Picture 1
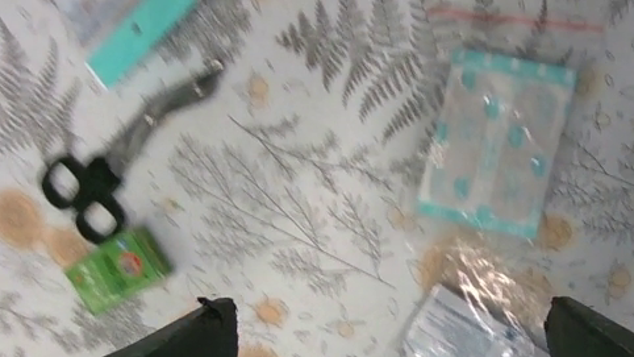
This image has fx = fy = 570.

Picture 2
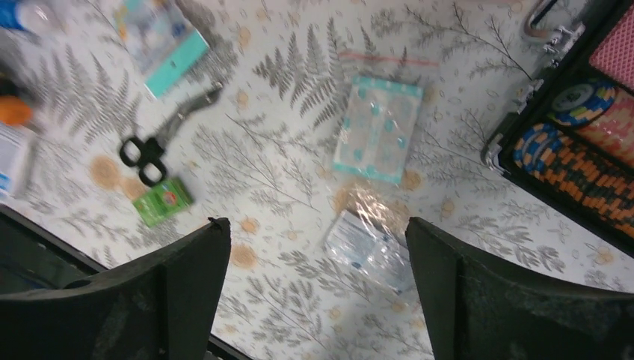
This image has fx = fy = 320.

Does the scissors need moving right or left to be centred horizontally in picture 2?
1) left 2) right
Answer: 2
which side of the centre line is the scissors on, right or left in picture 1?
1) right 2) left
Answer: 2
